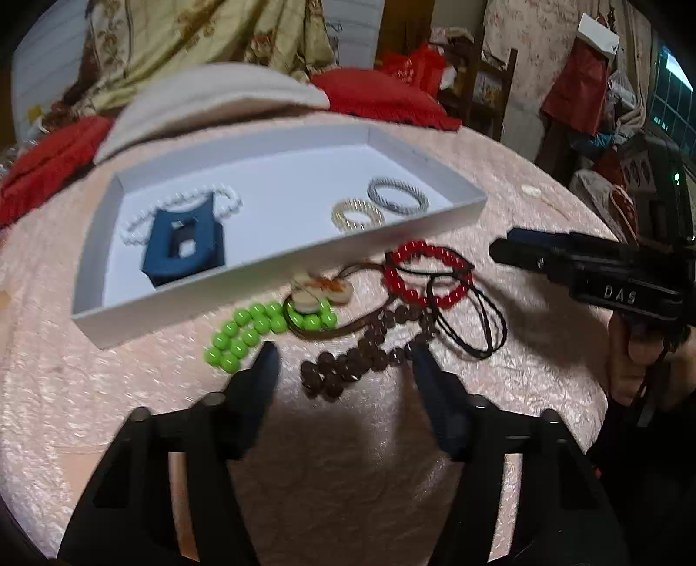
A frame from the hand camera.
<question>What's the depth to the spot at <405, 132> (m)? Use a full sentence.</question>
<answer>The distance between the camera and the spot at <405, 132> comes out to 0.441 m.</answer>
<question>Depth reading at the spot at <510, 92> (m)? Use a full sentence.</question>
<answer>The depth of the spot at <510, 92> is 1.021 m.</answer>
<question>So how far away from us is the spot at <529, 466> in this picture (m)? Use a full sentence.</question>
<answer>The z-distance from the camera to the spot at <529, 466> is 0.051 m.</answer>
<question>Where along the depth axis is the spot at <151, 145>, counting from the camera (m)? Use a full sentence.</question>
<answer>The spot at <151, 145> sits 0.308 m from the camera.</answer>
